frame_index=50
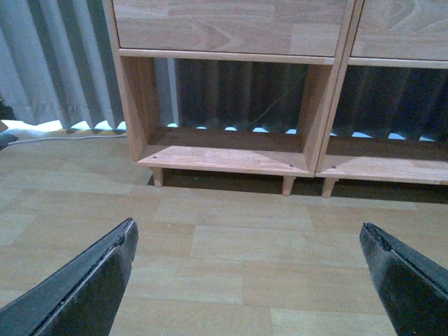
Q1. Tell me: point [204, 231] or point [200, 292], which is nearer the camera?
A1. point [200, 292]

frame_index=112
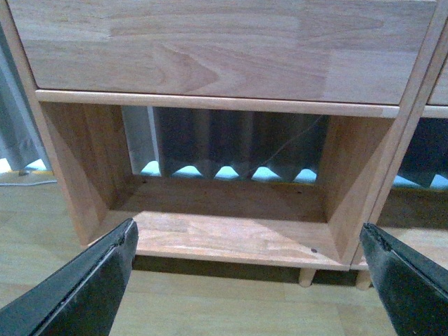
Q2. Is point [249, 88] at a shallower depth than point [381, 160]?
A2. yes

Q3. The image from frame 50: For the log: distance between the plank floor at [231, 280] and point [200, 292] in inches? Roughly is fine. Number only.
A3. 3

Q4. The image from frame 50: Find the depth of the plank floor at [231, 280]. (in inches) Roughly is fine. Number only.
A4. 28

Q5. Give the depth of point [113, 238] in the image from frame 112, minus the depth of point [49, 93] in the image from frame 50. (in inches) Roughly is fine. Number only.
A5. -43

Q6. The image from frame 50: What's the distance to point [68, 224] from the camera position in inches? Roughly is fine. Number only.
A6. 34

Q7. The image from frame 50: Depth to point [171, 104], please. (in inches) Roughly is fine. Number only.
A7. 44

